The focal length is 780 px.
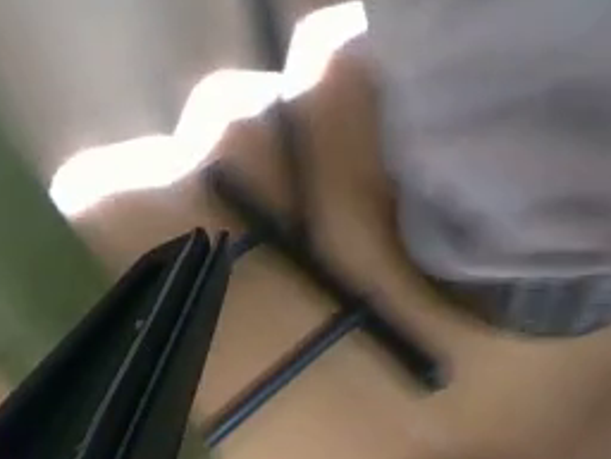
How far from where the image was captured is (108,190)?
3.074 feet

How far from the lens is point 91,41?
0.803 metres

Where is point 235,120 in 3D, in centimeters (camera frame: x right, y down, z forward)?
(-7.8, -13.0, 97.8)

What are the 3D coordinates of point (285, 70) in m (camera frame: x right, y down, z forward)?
(-0.019, -0.190, 0.968)

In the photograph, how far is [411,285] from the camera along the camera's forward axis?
35.64 inches

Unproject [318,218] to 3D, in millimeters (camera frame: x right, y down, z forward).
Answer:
(20, -13, 944)

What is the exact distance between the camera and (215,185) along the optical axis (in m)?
0.957

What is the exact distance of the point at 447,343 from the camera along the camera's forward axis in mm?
855

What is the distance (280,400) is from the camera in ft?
2.743

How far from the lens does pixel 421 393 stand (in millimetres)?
833

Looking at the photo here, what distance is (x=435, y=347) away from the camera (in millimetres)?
856

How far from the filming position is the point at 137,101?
0.879 meters
